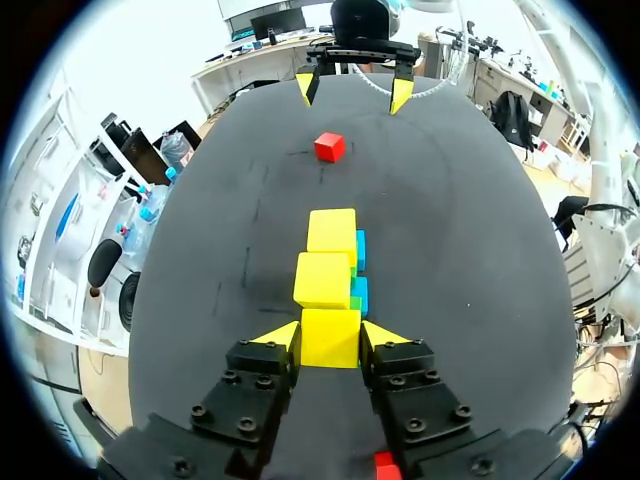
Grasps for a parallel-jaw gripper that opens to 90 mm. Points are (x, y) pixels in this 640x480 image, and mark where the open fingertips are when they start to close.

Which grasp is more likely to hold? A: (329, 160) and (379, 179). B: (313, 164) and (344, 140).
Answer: B

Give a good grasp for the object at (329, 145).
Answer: [[312, 152], [349, 149]]

